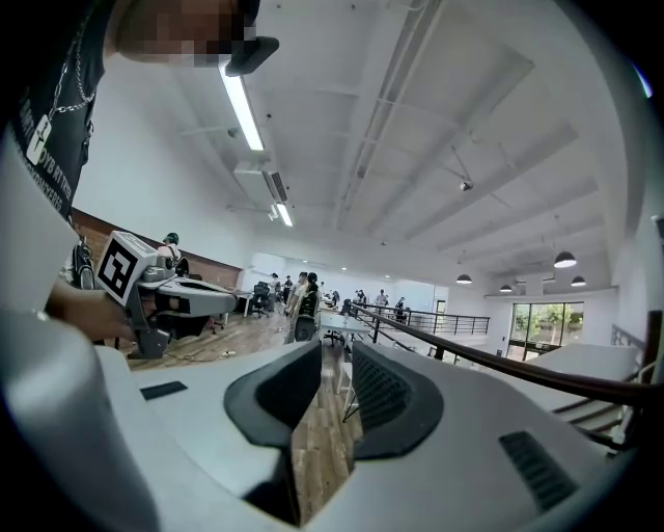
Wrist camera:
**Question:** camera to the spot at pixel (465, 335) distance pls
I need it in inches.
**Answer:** 204.7 inches.

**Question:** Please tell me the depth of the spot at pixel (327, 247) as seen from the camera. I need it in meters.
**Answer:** 5.217 meters.

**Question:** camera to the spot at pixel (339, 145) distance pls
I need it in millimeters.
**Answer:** 2194 millimeters.

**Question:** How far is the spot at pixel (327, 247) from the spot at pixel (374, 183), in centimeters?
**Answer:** 265.5 centimeters.

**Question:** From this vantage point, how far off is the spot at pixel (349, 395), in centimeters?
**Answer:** 136.2 centimeters.

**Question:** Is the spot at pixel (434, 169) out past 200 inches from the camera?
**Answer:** No.

